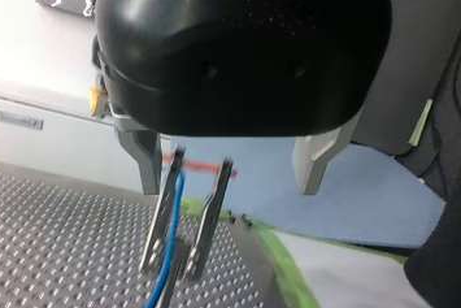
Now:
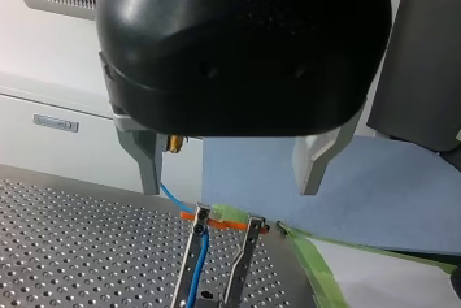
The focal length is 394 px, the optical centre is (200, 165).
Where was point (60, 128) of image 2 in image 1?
[24, 125]
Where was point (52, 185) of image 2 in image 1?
[16, 174]
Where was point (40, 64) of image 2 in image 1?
[5, 61]
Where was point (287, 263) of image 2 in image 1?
[252, 250]
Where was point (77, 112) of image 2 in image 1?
[41, 109]
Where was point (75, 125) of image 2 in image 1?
[40, 122]
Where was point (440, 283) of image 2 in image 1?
[394, 272]
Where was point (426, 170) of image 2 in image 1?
[382, 172]
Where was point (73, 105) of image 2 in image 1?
[38, 102]
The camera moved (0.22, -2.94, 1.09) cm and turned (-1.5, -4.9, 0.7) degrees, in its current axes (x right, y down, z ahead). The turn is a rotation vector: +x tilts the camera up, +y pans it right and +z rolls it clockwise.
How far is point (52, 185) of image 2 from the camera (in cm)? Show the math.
Match in image 1: (16, 174)
Lens distortion: small
Corrected for the turn = (16, 174) rotated by (1.5, 4.9, -0.7) degrees = (56, 166)
Parallax in y = 166 - 185 = -19 px
Pixels from centre = 166 - 165 = 1 px
Depth = (focal length * move down - pixels from centre * move ahead) / parallax = (394 * (-2.94) - 1 * 1.09) / (-19) = (-1158.36 - 1.09) / (-19) = -1159.45 / (-19) = 61.0 cm
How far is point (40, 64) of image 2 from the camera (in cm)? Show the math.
Match in image 1: (5, 61)
Lens distortion: small
Corrected for the turn = (5, 61) rotated by (1.5, 4.9, -0.7) degrees = (43, 56)
Parallax in y = 56 - 64 = -8 px, too small to triangulate
Depth ≈ 124.4 cm
